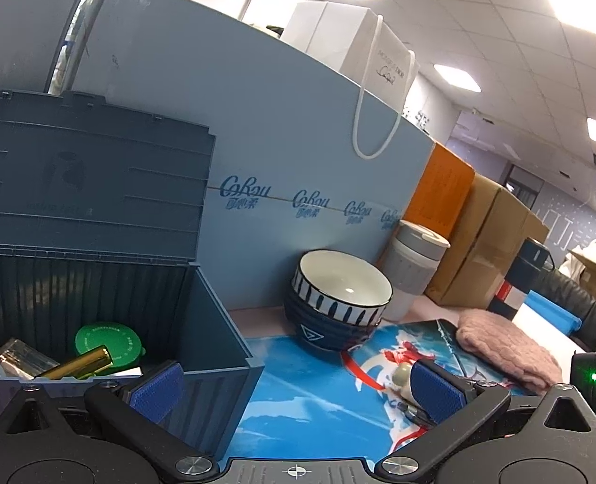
Prompt: Where along the depth axis is point (448, 66), counting from the camera?
Response: 4009 millimetres

Prompt: Is the distance from the camera to point (211, 481) greater than the distance to point (436, 308)?
Response: no

Prompt: Given point (513, 124) and point (500, 339), return the one closer to the camera.
Response: point (500, 339)

Prompt: Point (98, 20) nearer to the lens than point (305, 294)?
Response: yes

Prompt: I'm wondering how far point (513, 124) is from point (98, 20).
Response: 5989 millimetres

